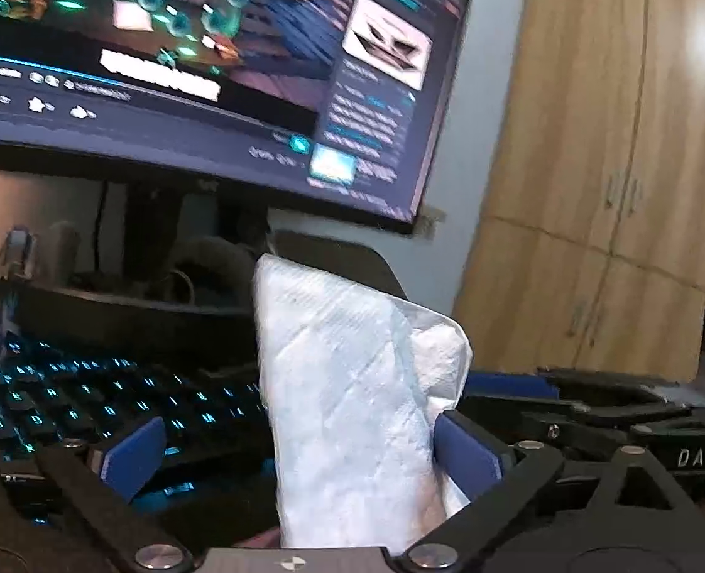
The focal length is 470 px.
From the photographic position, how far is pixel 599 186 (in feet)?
4.019

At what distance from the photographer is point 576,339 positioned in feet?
4.155

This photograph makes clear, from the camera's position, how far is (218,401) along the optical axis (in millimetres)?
237

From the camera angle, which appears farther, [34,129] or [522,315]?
[522,315]

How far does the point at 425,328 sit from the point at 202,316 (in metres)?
0.120

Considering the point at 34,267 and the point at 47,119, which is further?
the point at 47,119

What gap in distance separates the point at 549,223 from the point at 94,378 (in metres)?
1.336

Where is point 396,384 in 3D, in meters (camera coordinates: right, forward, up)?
(0.012, 0.128, -0.027)

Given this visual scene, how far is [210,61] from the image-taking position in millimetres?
358

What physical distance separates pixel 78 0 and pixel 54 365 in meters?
0.259

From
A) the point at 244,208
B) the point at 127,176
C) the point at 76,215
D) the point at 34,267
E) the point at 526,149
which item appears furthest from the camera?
the point at 526,149

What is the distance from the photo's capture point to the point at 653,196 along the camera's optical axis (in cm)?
113.6

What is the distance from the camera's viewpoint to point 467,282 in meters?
1.444

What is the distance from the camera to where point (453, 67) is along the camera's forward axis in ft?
1.861

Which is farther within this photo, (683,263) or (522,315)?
(522,315)

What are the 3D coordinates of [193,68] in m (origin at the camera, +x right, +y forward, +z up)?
(-0.129, 0.349, 0.185)

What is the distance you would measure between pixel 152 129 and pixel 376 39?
277 mm

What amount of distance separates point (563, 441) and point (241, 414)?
0.520ft

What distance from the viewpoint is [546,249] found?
1.317 metres

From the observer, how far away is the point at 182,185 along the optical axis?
0.383m

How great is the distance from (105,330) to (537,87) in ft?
4.792

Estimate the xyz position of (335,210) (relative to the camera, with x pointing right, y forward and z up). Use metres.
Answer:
(-0.018, 0.522, 0.085)

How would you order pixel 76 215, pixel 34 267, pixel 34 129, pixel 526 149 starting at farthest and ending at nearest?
1. pixel 526 149
2. pixel 76 215
3. pixel 34 129
4. pixel 34 267
